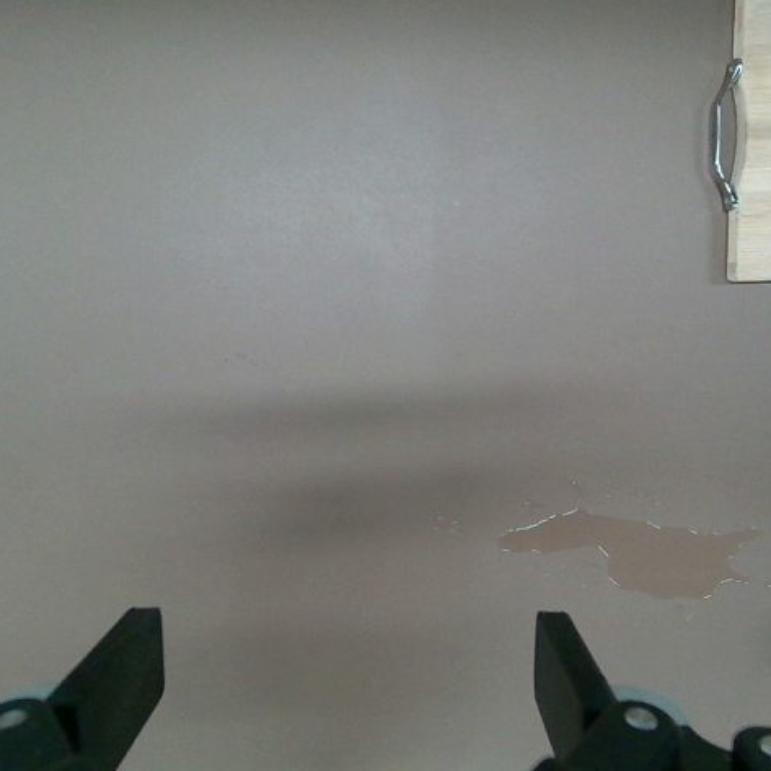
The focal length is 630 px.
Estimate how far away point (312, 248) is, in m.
0.522
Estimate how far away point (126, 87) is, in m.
0.497
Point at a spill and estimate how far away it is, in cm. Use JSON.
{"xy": [656, 559], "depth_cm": 57.5}
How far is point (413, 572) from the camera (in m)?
0.568
